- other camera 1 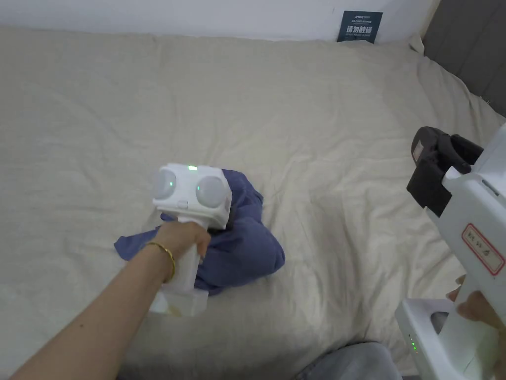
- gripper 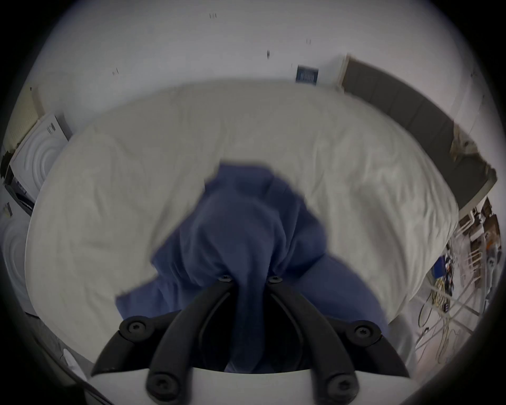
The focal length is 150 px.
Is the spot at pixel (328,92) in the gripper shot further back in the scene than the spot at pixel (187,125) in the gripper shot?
yes
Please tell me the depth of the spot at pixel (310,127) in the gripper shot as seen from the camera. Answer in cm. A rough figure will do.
approximately 36cm
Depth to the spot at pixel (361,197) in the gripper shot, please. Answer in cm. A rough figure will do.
approximately 24cm
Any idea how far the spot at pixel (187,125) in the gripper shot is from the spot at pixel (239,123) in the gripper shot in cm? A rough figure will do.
approximately 14cm
